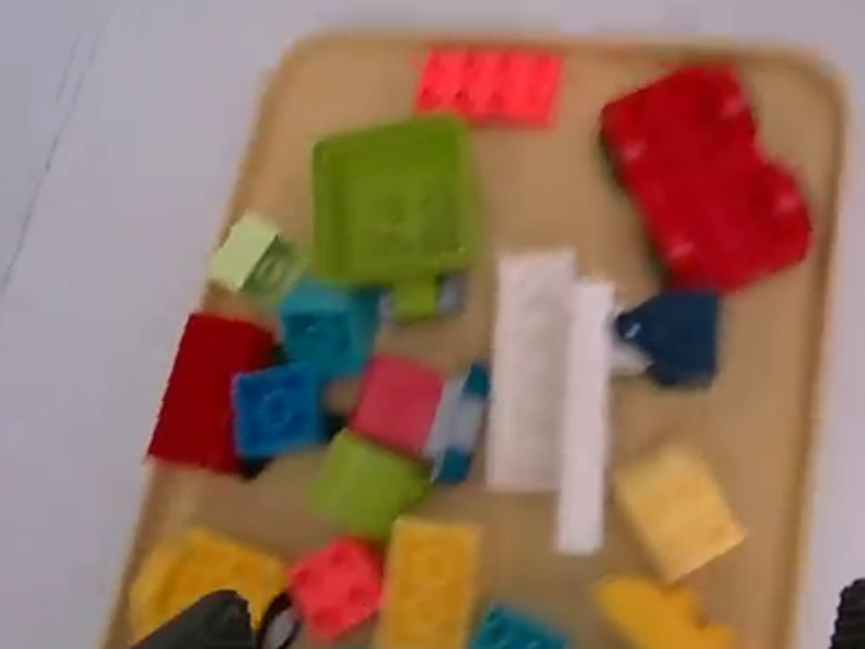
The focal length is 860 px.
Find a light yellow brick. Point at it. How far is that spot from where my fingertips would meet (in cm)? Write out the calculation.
Where the fingertips would meet: pixel (546, 632), depth ≈ 9.5 cm
Light yellow brick: pixel (677, 514), depth ≈ 31.1 cm
Ahead = object depth - fingertip depth = 31.1 - 9.5 = 21.6 cm
Right of the fingertips ≈ 4.9 cm
Down from the fingertips ≈ 3.5 cm
Distance = sqrt(ahead^2 + right^2 + down^2) = sqrt(21.6^2 + 4.9^2 + 3.5^2) = 22.4 cm
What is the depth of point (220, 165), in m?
0.428
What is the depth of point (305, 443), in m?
0.359
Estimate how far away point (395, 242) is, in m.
0.355
